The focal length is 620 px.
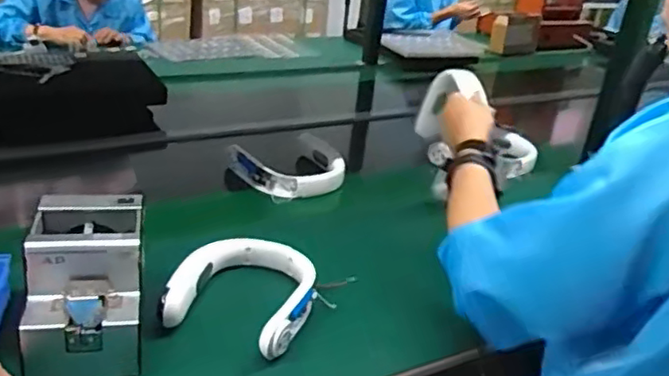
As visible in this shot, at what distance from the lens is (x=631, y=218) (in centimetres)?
62.2

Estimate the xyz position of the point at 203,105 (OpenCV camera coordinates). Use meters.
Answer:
(-0.385, -0.243, 1.783)

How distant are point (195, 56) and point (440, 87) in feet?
3.543

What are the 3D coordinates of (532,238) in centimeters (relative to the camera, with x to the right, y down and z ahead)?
(21.5, 5.4, 69.4)

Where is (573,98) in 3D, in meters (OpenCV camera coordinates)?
(0.803, -0.305, 2.142)

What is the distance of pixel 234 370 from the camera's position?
0.737 m

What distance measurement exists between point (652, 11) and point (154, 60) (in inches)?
54.33

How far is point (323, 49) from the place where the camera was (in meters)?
2.184

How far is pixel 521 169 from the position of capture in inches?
55.45

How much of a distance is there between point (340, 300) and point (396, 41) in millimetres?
1675

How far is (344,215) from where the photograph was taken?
117.3 cm

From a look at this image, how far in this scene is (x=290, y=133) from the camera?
1533 millimetres

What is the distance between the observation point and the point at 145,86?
4.898 ft

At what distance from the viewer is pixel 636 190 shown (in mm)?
607

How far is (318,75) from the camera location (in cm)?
205.2

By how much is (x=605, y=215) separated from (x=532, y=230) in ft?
0.277

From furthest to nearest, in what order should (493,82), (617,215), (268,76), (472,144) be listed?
(493,82), (268,76), (472,144), (617,215)

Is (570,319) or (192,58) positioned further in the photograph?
(192,58)

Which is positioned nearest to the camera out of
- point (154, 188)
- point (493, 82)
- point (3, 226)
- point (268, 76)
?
point (3, 226)

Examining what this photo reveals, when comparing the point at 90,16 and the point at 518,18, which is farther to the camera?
the point at 518,18

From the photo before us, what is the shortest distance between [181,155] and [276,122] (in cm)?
25.1

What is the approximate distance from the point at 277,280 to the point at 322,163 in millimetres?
429

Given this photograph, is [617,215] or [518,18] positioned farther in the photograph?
[518,18]
